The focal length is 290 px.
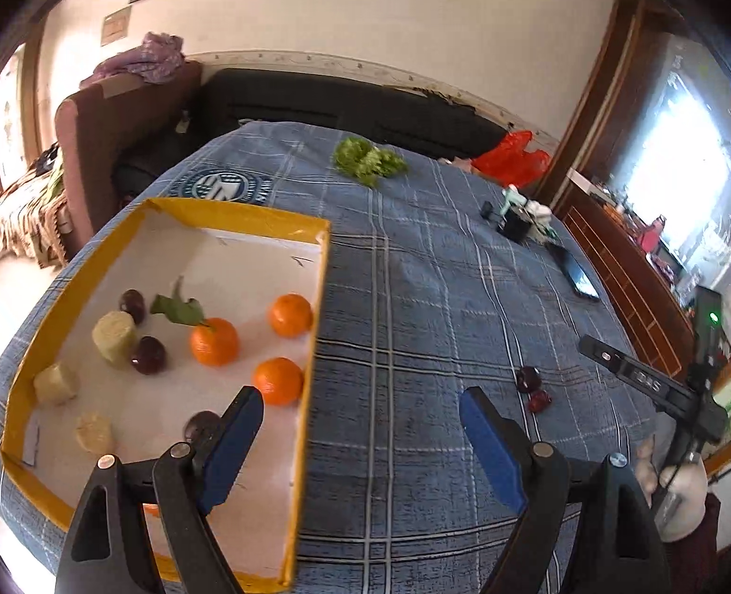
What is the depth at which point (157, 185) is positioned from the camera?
1.072 ft

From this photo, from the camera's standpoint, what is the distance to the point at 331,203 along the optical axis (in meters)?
0.38

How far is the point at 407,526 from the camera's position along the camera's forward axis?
14.5 centimetres

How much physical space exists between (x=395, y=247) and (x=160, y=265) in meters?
0.26

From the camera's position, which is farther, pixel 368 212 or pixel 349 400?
pixel 368 212

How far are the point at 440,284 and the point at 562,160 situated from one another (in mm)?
1599

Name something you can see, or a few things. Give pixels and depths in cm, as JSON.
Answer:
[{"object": "shallow tray", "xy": [240, 212], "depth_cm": 27.7}, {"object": "red bag", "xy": [511, 158], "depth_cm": 102.1}, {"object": "phone", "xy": [577, 276], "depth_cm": 44.0}, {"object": "blue plaid cloth", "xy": [434, 300], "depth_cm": 30.4}, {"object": "green leaf", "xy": [177, 310], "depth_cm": 17.2}]

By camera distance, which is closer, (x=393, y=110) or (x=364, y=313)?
(x=364, y=313)

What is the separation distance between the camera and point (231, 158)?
420 mm

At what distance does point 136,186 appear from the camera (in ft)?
2.90

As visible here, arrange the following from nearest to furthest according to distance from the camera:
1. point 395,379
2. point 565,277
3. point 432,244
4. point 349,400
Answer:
point 349,400 < point 395,379 < point 432,244 < point 565,277

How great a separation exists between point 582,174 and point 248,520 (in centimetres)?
171.0

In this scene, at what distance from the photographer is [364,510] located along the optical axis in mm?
149

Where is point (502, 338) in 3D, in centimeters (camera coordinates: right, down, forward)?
(15.1, 4.5, 29.2)

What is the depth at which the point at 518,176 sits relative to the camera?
1071 millimetres

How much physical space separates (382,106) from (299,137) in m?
0.96

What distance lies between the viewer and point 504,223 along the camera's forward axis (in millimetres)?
464

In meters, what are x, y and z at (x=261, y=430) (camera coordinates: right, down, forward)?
(-0.069, 0.088, 0.168)
